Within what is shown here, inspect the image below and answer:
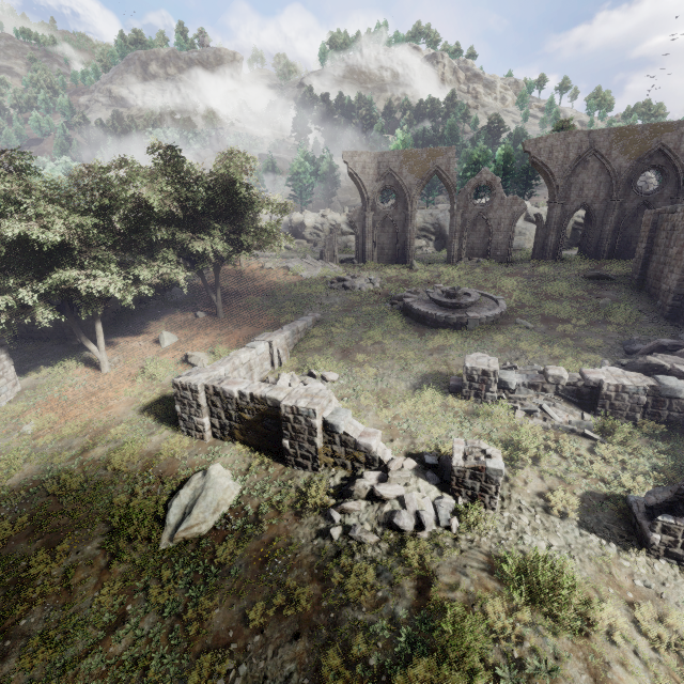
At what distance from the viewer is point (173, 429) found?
13.6 meters

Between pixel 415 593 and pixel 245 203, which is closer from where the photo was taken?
pixel 415 593

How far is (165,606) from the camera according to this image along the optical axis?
26.8 feet

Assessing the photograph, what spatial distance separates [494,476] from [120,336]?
71.1 feet

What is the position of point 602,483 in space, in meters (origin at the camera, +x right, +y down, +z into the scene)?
(7.74, 4.21, 10.17)

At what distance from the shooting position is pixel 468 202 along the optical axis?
29797 millimetres

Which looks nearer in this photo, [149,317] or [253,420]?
[253,420]

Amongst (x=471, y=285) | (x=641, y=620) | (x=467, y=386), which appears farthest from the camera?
(x=471, y=285)

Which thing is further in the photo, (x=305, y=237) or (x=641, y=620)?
(x=305, y=237)

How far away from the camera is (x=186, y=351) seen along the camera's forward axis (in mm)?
19219

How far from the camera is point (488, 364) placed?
1359 cm

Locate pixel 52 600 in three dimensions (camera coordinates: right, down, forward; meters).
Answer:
(-7.07, 6.31, 8.36)

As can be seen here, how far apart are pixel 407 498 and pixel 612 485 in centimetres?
624

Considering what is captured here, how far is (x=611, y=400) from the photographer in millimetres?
12109

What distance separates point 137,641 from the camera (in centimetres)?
751

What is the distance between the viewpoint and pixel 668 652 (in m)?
6.82

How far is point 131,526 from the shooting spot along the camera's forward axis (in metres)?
9.46

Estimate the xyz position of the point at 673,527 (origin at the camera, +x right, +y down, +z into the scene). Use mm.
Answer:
(7747, 4329, 7984)

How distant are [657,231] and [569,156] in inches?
395

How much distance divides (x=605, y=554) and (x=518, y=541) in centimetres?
226

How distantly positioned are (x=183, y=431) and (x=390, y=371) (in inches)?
365

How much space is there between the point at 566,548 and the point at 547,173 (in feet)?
95.2

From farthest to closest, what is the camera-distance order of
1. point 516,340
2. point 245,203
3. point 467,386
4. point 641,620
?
point 245,203 → point 516,340 → point 467,386 → point 641,620
